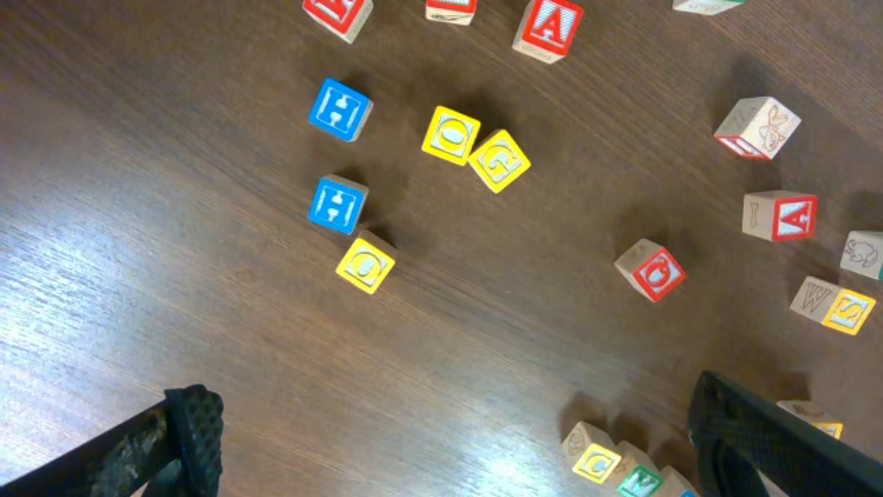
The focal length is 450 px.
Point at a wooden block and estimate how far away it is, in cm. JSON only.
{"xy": [759, 126], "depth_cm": 29.3}
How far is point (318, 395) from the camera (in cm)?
36.3
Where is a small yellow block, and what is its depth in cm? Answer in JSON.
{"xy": [451, 133], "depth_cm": 28.7}
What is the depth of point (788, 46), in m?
0.312
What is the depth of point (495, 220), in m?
0.334
